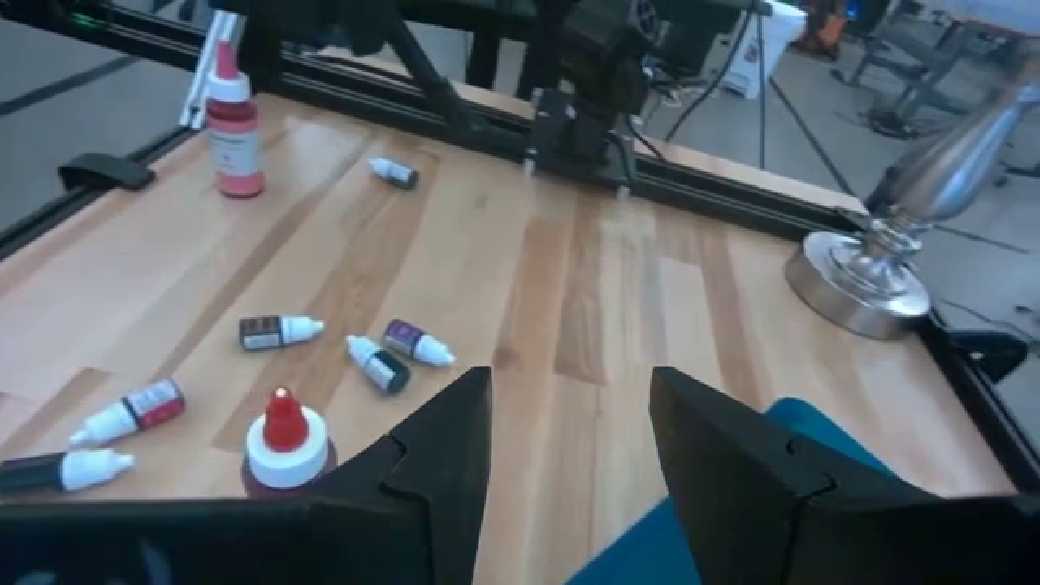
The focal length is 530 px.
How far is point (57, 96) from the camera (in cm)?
189.5
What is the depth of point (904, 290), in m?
0.501
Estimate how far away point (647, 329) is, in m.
0.429
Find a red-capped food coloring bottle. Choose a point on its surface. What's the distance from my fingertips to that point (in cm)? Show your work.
Where the fingertips would meet: pixel (572, 385), depth ≈ 10.9 cm
Red-capped food coloring bottle: pixel (290, 449), depth ≈ 18.5 cm
Ahead = object depth - fingertip depth = 18.5 - 10.9 = 7.6 cm
Right of the fingertips ≈ -9.2 cm
Down from the fingertips ≈ 3.6 cm
Straight-line distance = sqrt(ahead^2 + right^2 + down^2) = sqrt(7.6^2 + (-9.2)^2 + 3.6^2) = 12.5 cm
